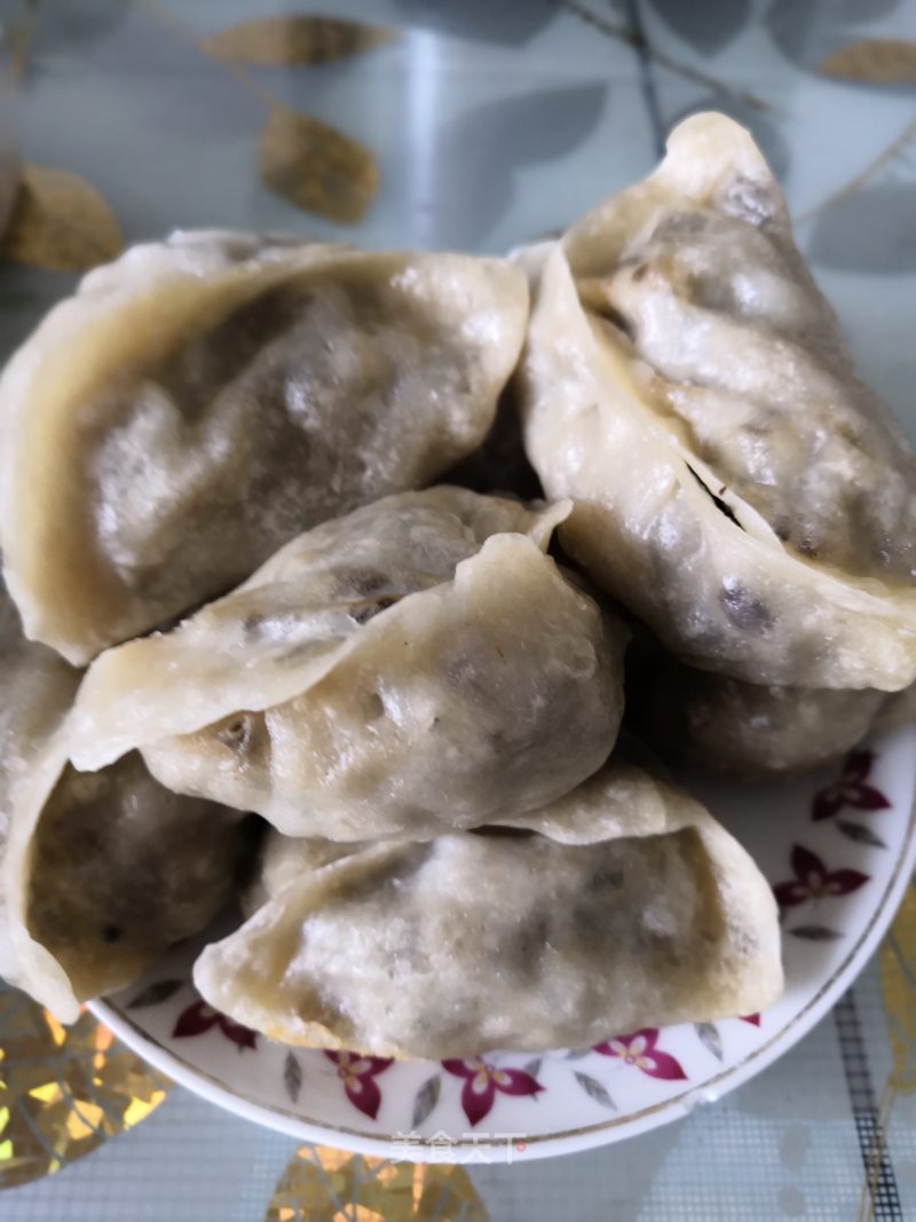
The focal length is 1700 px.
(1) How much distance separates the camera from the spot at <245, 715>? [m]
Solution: 0.250 meters
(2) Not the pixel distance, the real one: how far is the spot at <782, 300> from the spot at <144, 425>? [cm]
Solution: 10.9 centimeters
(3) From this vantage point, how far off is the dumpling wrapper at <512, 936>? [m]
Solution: 0.276 meters
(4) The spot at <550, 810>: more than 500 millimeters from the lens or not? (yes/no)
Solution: no
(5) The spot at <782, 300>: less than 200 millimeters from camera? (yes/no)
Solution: no
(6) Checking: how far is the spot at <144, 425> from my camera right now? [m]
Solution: 0.281 meters
